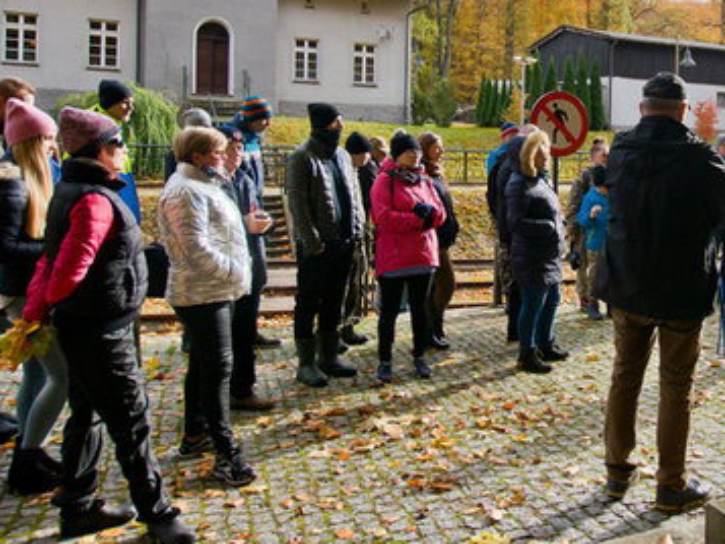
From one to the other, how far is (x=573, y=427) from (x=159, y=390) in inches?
128

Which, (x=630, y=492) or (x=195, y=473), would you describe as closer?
(x=630, y=492)

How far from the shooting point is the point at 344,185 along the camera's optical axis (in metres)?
6.20

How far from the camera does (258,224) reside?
5.87 metres

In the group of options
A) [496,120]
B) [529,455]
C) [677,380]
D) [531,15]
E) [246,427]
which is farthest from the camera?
[531,15]

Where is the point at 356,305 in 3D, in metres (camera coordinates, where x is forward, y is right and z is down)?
(7.15, 0.01, 0.27)

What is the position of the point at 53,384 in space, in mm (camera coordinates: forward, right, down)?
(4667, -1551, 549)

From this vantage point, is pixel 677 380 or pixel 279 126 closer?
pixel 677 380

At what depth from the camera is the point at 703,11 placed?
43906 millimetres

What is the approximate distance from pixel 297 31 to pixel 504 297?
76.5 feet

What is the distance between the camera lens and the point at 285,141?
78.5ft

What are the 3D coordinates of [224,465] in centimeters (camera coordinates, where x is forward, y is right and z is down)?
(481, -71, 106)

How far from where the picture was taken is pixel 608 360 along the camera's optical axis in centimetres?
662

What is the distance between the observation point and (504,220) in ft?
22.3

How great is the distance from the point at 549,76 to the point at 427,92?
6261 millimetres

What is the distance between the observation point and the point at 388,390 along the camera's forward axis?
6.22m

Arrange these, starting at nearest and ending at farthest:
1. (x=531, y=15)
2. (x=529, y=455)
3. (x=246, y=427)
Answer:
1. (x=529, y=455)
2. (x=246, y=427)
3. (x=531, y=15)

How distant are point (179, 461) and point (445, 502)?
1.74m

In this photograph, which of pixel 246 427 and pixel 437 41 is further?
pixel 437 41

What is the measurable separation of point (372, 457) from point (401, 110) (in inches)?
1073

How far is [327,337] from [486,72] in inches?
1443

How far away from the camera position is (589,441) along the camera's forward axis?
193 inches

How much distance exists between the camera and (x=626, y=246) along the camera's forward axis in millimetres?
3818
